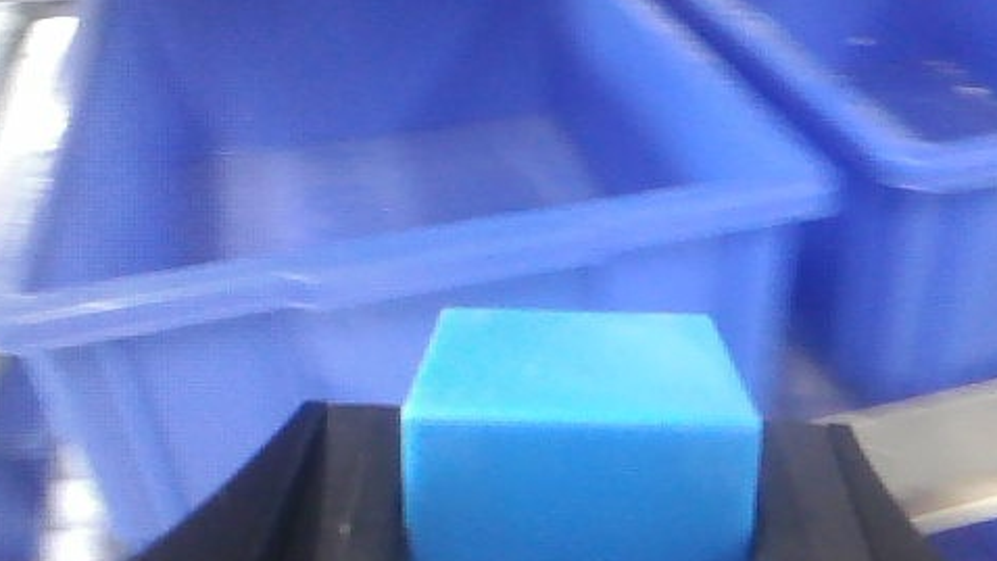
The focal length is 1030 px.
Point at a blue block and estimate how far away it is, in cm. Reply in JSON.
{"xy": [582, 447], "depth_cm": 9.9}
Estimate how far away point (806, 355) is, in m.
0.66
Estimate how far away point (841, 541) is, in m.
0.09
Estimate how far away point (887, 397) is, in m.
0.58
